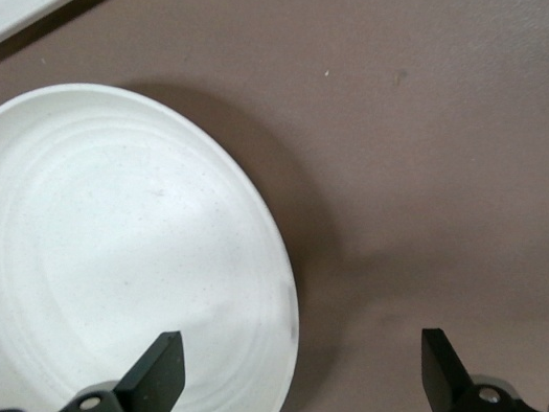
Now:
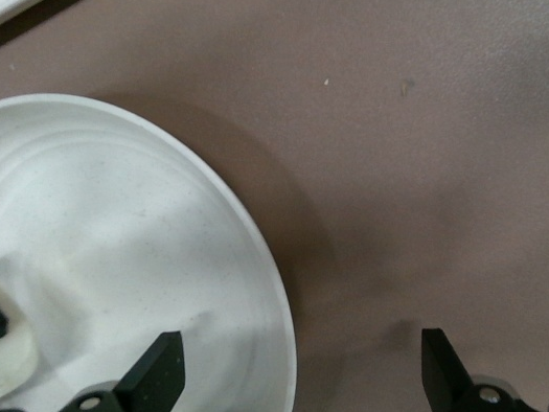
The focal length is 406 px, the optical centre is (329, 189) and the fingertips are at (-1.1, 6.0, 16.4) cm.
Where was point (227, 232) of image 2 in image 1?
[238, 212]
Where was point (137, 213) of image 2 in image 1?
[155, 193]
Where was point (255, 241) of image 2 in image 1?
[266, 224]
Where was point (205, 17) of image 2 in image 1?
[217, 14]
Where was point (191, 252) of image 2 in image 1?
[205, 229]
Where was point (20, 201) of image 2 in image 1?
[49, 183]
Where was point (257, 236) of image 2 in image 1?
[268, 219]
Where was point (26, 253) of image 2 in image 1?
[54, 231]
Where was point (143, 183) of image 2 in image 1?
[161, 165]
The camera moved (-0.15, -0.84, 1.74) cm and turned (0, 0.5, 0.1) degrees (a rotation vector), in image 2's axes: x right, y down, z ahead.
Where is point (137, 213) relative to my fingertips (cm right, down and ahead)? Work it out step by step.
In image 1: (155, 193)
Lens distortion: small
With the camera's turn undone = (155, 193) rotated by (0, -0.5, -0.1) degrees = (151, 193)
Disparity in y = 193 − 213 = -20 px
Pixels from centre = 193 − 189 = 4 px
Depth = (focal length × move down − pixels from centre × move ahead) / disparity = (406 × (-0.84) − 4 × 1.74) / (-20) = (-341.04 − 6.96) / (-20) = -348 / (-20) = 17.4 cm
Right of the camera = (x − centre x) × depth / focal length = (137 − 329) × 17.4 / 406 = -8.2 cm
Down from the camera = (y − centre y) × depth / focal length = (213 − 189) × 17.4 / 406 = 1.0 cm
From the fingertips = (right, down, depth) − fingertips = (-8.2, 1.0, 17.4) − (-1.1, 6.0, 16.4) = (-7.1, -5.0, 1.0) cm
Between the fingers? no
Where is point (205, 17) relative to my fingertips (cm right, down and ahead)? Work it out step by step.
In image 1: (217, 14)
Lens distortion: small
With the camera's turn undone = (217, 14) rotated by (0, -0.5, -0.1) degrees = (213, 14)
Disparity in x = 213 − 205 = 8 px, too small to triangulate
Depth by eye ≈ 16.2 cm
Right of the camera = (x − centre x) × depth / focal length = (205 − 329) × 16.2 / 406 = -4.9 cm
Down from the camera = (y − centre y) × depth / focal length = (17 − 189) × 16.2 / 406 = -6.9 cm
From the fingertips = (right, down, depth) − fingertips = (-4.9, -6.9, 16.2) − (-1.1, 6.0, 16.4) = (-3.8, -12.9, -0.2) cm
Between the fingers? no
